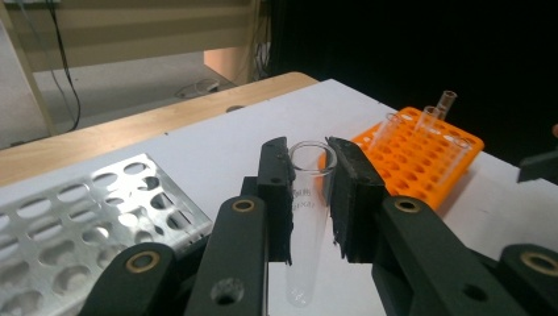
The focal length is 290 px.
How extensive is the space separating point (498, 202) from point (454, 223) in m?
0.096

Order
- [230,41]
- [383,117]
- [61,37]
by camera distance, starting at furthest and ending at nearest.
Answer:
[230,41]
[61,37]
[383,117]

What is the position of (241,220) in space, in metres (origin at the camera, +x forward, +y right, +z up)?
(0.068, -0.009, -0.015)

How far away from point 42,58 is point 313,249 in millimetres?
1557

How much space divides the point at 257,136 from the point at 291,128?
2.46 inches

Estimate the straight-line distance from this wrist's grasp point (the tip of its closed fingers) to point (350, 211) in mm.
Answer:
35

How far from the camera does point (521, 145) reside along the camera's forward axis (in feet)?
2.903

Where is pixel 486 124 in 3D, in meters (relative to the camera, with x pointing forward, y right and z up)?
(0.933, 0.684, 0.111)

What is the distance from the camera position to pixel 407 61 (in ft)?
3.527

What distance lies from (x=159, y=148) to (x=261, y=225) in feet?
1.148

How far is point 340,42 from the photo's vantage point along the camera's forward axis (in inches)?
51.48

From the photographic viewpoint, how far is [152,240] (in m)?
0.192

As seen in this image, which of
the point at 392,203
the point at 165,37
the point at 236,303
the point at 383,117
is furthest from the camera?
the point at 165,37

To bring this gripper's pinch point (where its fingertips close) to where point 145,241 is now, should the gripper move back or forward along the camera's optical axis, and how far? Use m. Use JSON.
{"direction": "forward", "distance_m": 0.078}

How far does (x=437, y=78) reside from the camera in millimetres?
1007

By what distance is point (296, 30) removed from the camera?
4.664 feet

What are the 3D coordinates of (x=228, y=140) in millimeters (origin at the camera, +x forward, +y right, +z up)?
(413, -73, 26)

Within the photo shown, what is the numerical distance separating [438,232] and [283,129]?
1.305ft

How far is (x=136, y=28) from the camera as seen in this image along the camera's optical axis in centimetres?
137.4

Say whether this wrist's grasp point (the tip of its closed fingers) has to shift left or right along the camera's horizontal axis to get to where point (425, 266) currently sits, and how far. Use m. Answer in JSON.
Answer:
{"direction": "right", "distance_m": 0.018}

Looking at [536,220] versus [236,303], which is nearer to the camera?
[236,303]

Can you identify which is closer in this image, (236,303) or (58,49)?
(236,303)

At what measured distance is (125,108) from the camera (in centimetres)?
168.2

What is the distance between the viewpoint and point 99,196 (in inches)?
8.33

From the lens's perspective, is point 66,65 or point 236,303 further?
point 66,65

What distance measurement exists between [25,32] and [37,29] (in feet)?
0.132

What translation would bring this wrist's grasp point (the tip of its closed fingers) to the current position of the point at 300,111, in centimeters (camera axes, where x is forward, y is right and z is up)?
(39.7, 2.9, 8.5)
